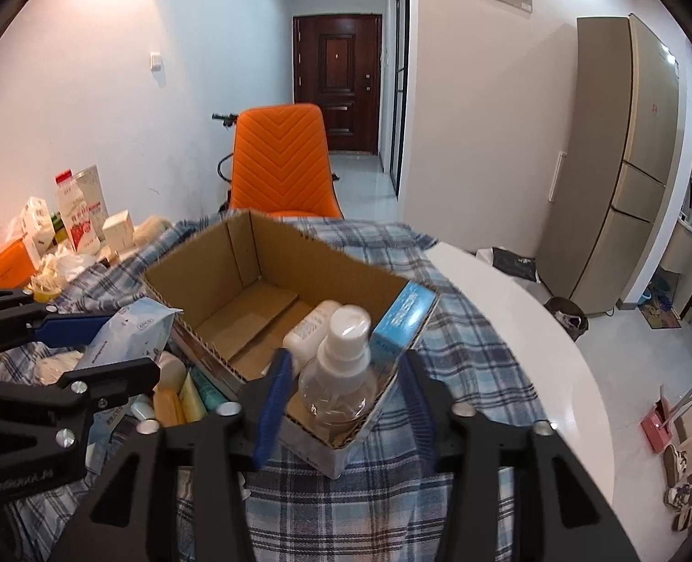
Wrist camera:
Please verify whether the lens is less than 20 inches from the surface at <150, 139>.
no

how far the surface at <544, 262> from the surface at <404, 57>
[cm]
191.7 centimetres

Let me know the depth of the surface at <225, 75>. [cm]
149.5 centimetres

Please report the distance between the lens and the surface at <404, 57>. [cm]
174.9 centimetres

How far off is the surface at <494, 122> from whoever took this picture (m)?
1.150 metres

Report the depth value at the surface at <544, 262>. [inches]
57.9 inches

